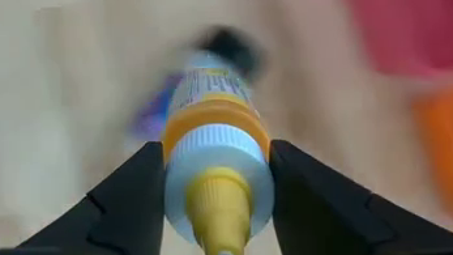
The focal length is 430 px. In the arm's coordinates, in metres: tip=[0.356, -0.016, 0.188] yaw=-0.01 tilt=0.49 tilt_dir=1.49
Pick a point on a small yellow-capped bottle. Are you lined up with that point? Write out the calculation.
Small yellow-capped bottle: pixel (214, 149)
Going straight down, the gripper lands at: (225, 165)
Error right in the image ≈ -0.004 m
Error up in the image ≈ 0.004 m
Image right, in the arm's axes = (cos(yaw), sin(yaw)) = (cos(-0.01), sin(-0.01)) = (1.000, -0.010)
Image up, in the arm's axes = (-sin(yaw), cos(yaw)) = (0.010, 1.000)
Move = error right × image right + error up × image up = -0.004 × (1.000, -0.010) + 0.004 × (0.010, 1.000) = (-0.004, 0.004) m
Goal = tip + move = (0.356, -0.016) + (-0.004, 0.004) = (0.352, -0.012) m
Length of the move = √((-0.004)² + 0.004²) = 0.006 m
Lined up (within 0.02 m)? 0.006 < 0.02, so yes
